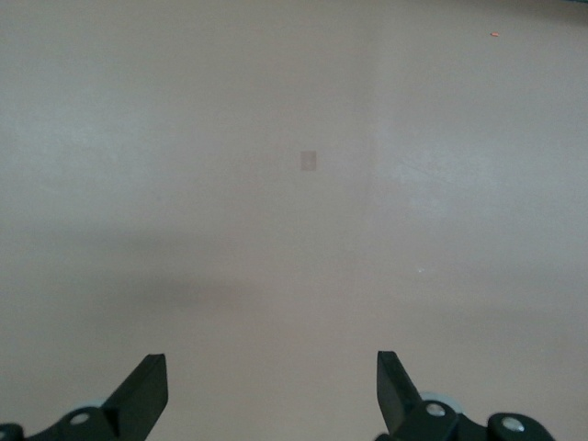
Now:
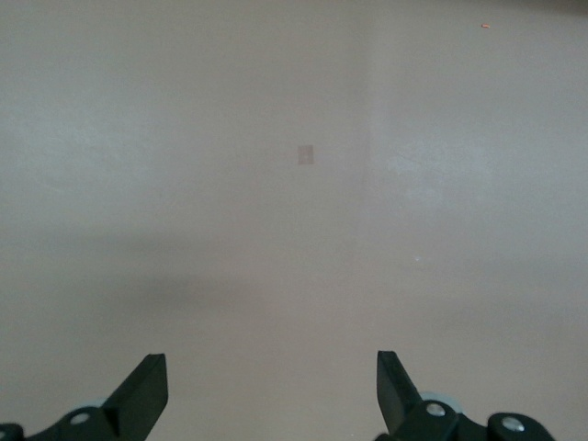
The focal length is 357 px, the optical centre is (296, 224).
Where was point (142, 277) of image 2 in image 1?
[138, 282]
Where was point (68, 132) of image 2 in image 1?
[65, 132]
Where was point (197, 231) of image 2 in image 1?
[196, 236]
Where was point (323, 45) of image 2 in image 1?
[329, 49]
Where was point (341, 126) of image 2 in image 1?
[345, 132]
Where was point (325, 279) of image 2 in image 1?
[325, 289]
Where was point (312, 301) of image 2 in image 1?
[312, 311]
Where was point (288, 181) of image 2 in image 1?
[289, 187]
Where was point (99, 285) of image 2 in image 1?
[93, 289]
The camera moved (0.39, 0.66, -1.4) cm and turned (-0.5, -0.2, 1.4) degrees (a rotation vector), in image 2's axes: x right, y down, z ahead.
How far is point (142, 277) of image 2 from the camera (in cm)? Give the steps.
Match in image 1: (138, 282)
Lens distortion: small
Corrected for the turn = (138, 282) rotated by (0.5, 0.2, -1.4) degrees = (141, 283)
Shift in y = 283 - 277 = 6 px, too small to triangulate
Depth by eye ~ 57.0 cm
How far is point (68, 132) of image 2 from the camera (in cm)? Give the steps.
Match in image 1: (65, 132)
Lens distortion: small
Corrected for the turn = (65, 132) rotated by (0.5, 0.2, -1.4) degrees = (64, 135)
Shift in x = 64 - 68 = -4 px, too small to triangulate
Depth by eye ~ 54.6 cm
